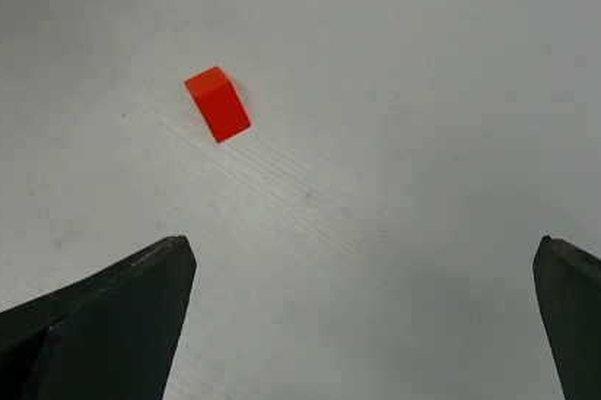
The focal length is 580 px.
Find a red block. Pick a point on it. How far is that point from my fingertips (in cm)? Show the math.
Where the fingertips would meet: pixel (359, 250), depth ≈ 14.9 cm
Red block: pixel (213, 92), depth ≈ 35.1 cm
Ahead = object depth - fingertip depth = 35.1 - 14.9 = 20.2 cm
Right of the fingertips ≈ -8.9 cm
Down from the fingertips ≈ -6.8 cm
Straight-line distance = √(ahead² + right² + down²) = √(20.2² + (-8.9)² + (-6.8)²) = 23.1 cm
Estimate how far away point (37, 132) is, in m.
0.357
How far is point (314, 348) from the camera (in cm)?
34.3
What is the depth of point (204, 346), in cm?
33.7
